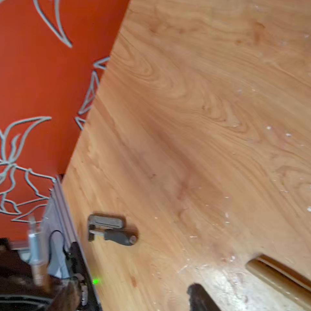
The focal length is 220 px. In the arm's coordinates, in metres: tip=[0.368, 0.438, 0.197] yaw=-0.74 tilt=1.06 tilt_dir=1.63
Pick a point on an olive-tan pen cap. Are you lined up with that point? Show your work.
Olive-tan pen cap: pixel (283, 282)
Going straight down, the gripper lands at: (277, 251)
Error right in the image ≈ 0.005 m
Error up in the image ≈ -0.023 m
Image right, in the arm's axes = (cos(yaw), sin(yaw)) = (cos(-0.74), sin(-0.74)) = (0.738, -0.674)
Image up, in the arm's axes = (-sin(yaw), cos(yaw)) = (0.674, 0.738)
Move = error right * image right + error up * image up = 0.005 * (0.738, -0.674) + (-0.023) * (0.674, 0.738) = (-0.012, -0.020) m
Target = tip + move = (0.368, 0.438) + (-0.012, -0.020) = (0.356, 0.418) m
Distance to move = sqrt((-0.012)^2 + (-0.020)^2) = 0.023 m
Lined up (within 0.02 m)? 0.023 >= 0.02, so no
